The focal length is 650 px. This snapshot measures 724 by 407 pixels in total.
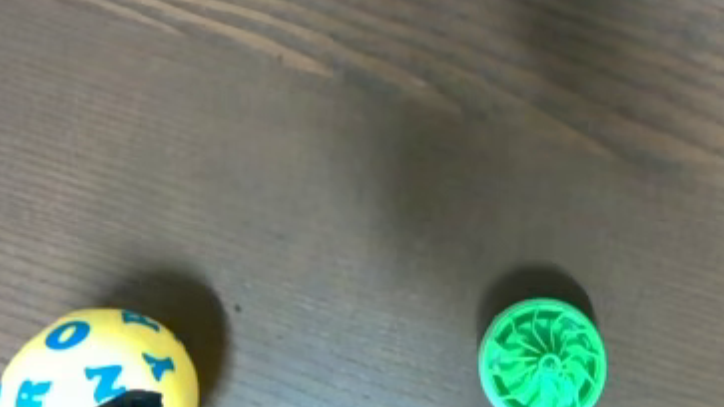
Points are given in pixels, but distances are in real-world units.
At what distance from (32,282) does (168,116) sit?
0.09 metres

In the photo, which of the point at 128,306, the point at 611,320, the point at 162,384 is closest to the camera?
the point at 162,384

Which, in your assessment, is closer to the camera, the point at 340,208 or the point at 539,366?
the point at 539,366

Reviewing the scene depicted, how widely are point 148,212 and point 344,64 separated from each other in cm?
11.0

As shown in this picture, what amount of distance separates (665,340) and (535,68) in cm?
13.9

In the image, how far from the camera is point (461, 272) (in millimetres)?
287

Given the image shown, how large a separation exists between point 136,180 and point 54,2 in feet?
0.32

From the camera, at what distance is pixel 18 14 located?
32.7 cm

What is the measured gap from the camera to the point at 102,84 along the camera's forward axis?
317 mm

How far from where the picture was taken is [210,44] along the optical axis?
0.32 metres

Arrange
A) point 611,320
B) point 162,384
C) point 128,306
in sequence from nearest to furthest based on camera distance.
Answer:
point 162,384
point 611,320
point 128,306

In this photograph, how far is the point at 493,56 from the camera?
303mm

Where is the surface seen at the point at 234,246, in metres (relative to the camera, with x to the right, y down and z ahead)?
(-0.055, 0.019, 0.298)

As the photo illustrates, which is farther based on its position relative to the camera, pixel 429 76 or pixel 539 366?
pixel 429 76

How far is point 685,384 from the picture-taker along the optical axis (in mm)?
268

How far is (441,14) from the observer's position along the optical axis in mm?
309

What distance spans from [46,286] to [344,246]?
12.8 centimetres

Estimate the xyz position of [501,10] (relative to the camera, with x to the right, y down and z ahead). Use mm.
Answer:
(68, -93, 307)

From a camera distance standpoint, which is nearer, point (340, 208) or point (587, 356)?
point (587, 356)

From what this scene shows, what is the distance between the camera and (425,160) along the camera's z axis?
0.30m

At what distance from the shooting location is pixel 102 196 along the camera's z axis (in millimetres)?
308

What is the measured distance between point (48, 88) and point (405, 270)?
18.3 cm

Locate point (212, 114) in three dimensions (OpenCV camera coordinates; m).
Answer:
(-0.067, -0.041, 0.310)
